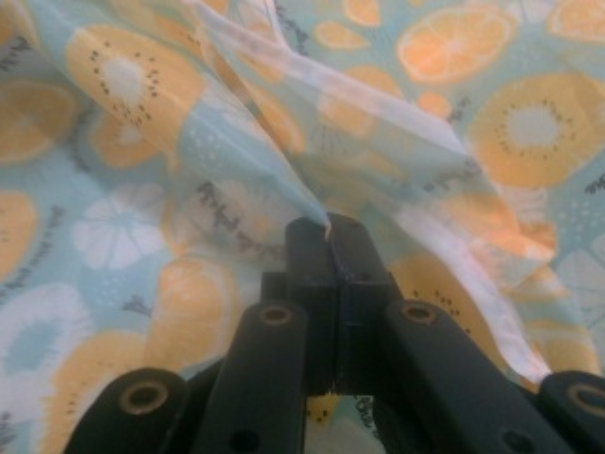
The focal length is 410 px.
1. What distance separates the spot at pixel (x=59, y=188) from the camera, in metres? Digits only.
0.161
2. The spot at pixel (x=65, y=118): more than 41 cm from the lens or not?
No.
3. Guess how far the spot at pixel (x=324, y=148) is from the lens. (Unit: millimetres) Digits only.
132
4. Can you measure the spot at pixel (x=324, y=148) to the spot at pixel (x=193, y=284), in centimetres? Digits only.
5.9
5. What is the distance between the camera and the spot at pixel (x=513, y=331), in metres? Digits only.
0.098
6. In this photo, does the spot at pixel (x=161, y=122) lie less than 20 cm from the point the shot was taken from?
Yes.
